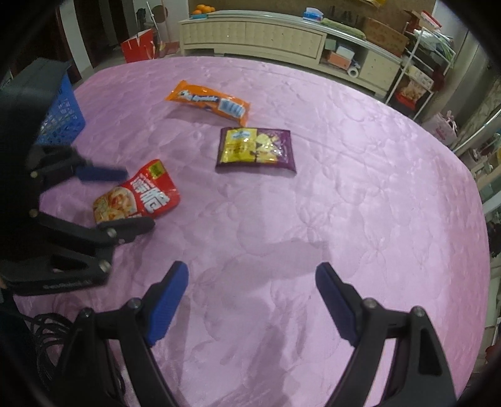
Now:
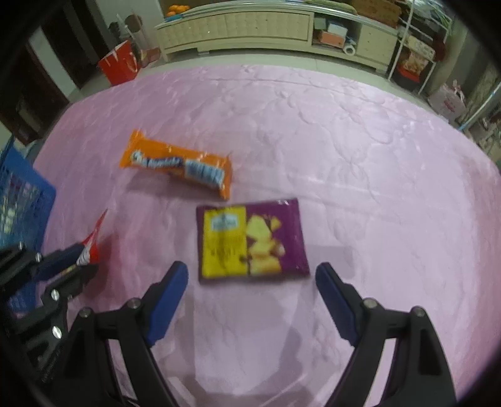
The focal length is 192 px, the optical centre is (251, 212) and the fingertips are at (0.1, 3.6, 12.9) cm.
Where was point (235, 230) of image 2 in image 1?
[249, 138]
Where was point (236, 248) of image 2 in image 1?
[249, 147]
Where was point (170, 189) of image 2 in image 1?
[202, 119]
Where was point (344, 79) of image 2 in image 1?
[336, 83]
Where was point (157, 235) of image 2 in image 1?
[187, 143]
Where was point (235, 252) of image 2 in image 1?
[248, 149]
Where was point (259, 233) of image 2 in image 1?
[264, 141]
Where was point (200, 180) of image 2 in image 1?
[228, 112]
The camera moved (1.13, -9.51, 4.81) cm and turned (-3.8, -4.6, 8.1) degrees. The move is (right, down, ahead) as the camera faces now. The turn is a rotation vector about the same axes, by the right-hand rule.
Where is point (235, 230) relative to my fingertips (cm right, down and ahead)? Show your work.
Same point in image 1: (249, 138)
Lens distortion: small
With the camera's turn undone = (249, 138) rotated by (3.8, 4.6, -8.1) degrees = (253, 123)
Disparity in y = 123 - 230 = -107 px
Pixels from centre = 123 - 212 = -89 px
Depth = (focal length * move down - pixels from centre * move ahead) / disparity = (192 * (-9.51) - (-89) * 4.81) / (-107) = (-1825.92 - (-428.09)) / (-107) = -1397.83 / (-107) = 13.1 cm
Right of the camera = (x - centre x) * depth / focal length = (235 - 251) * 13.1 / 192 = -1.1 cm
Down from the camera = (y - centre y) * depth / focal length = (230 - 212) * 13.1 / 192 = 1.2 cm
Offset = (right, down, depth) - fingertips = (-1.1, 1.2, 13.1) - (0.1, 3.6, 12.9) = (-1.2, -2.4, 0.2) cm
Would closing now pinch that exact spot? no
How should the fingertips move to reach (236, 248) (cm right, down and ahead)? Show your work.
Same point in image 1: (249, 147)
Lens distortion: small
With the camera's turn undone = (249, 147) rotated by (3.8, 4.6, -8.1) degrees = (254, 132)
Disparity in y = 132 - 248 = -116 px
Pixels from centre = 132 - 212 = -80 px
Depth = (focal length * move down - pixels from centre * move ahead) / disparity = (192 * (-9.51) - (-80) * 4.81) / (-116) = (-1825.92 - (-384.8)) / (-116) = -1441.12 / (-116) = 12.4 cm
Right of the camera = (x - centre x) * depth / focal length = (236 - 251) * 12.4 / 192 = -1.0 cm
Down from the camera = (y - centre y) * depth / focal length = (248 - 212) * 12.4 / 192 = 2.3 cm
Offset = (right, down, depth) - fingertips = (-1.0, 2.3, 12.4) - (0.1, 3.6, 12.9) = (-1.1, -1.3, -0.5) cm
Would closing now pinch that exact spot? maybe
